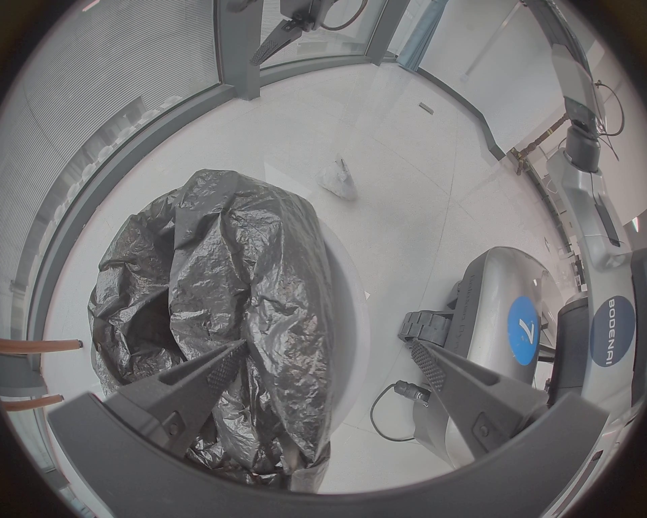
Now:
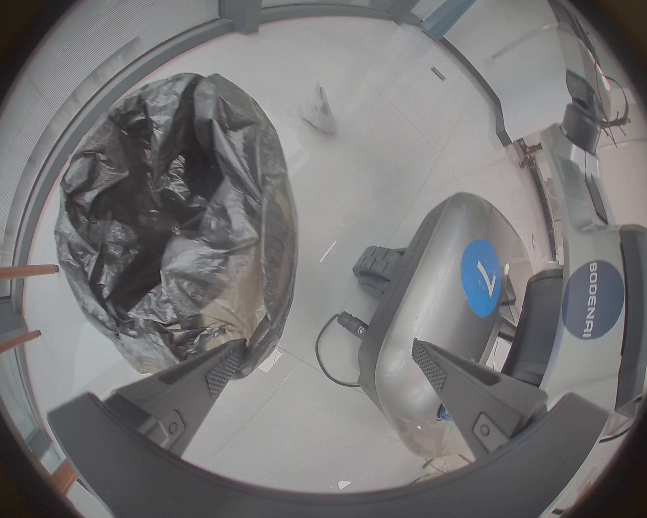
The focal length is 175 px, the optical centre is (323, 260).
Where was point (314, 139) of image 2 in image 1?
[339, 208]
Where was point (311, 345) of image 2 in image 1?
[365, 413]
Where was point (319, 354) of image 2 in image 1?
[373, 420]
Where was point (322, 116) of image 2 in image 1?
[346, 187]
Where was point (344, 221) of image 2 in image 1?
[381, 287]
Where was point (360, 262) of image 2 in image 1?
[407, 330]
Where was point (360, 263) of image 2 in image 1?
[407, 331]
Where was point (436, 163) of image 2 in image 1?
[449, 204]
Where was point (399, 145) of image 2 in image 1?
[414, 196]
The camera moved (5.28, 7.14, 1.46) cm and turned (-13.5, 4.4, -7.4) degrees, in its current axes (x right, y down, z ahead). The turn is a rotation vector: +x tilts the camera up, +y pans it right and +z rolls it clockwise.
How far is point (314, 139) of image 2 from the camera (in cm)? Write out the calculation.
Same point in image 1: (339, 208)
Lens distortion: too large to triangulate
Depth ≈ 37.3 cm
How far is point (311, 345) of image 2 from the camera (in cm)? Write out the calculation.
Same point in image 1: (365, 413)
Lens distortion: too large to triangulate
Depth ≈ 36.0 cm
